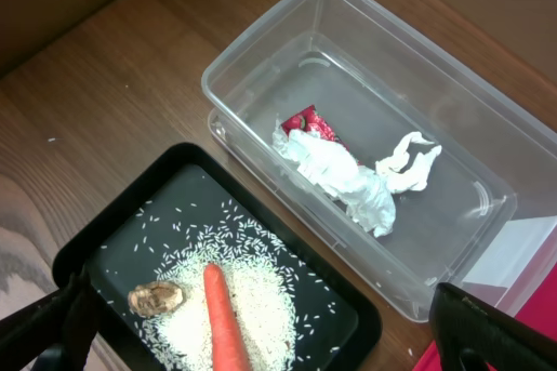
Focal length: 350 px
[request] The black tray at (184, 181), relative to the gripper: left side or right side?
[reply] left
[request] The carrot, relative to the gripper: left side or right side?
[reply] left
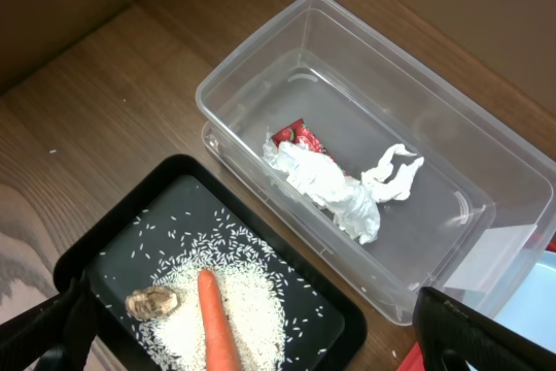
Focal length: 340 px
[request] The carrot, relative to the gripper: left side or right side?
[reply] left
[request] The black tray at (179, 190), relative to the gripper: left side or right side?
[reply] left
